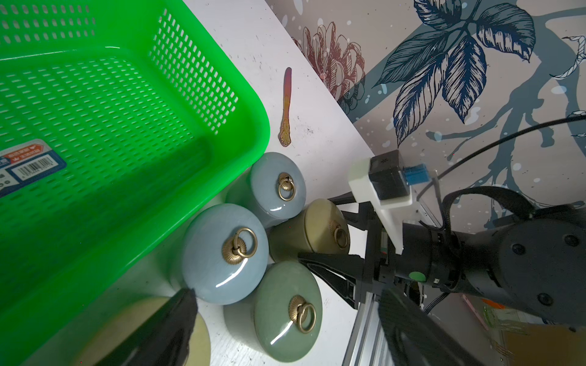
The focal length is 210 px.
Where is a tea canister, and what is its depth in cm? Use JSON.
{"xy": [275, 321], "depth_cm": 18.0}
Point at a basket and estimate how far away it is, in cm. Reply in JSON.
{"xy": [135, 121], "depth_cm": 25.5}
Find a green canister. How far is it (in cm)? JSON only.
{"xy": [316, 231], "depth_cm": 24.1}
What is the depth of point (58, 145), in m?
0.206
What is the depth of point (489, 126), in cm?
50.4
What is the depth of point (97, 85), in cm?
24.6
